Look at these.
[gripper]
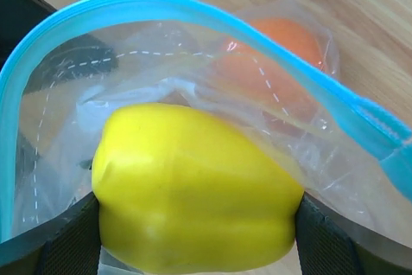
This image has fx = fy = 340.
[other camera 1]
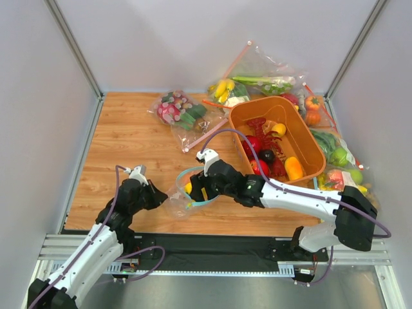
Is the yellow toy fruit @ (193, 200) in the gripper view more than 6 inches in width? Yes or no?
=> no
